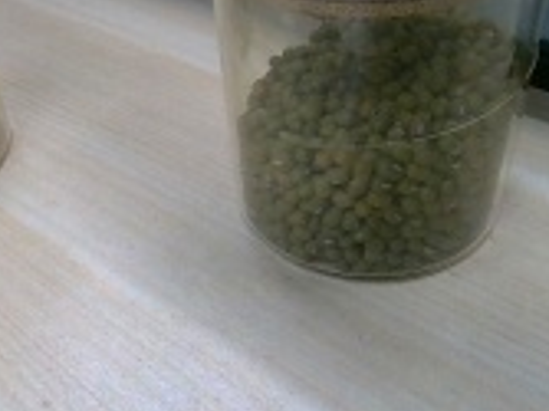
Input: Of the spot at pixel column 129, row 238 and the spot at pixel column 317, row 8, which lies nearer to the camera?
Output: The spot at pixel column 317, row 8
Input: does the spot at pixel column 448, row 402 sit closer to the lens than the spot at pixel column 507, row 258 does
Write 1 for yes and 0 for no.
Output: 1
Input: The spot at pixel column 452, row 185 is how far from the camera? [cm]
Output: 13.1 cm
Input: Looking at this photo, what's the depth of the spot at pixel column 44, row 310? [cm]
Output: 14.3 cm
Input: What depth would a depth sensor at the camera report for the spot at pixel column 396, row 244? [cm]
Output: 13.7 cm
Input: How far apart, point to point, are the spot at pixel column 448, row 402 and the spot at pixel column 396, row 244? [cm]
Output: 2.9 cm
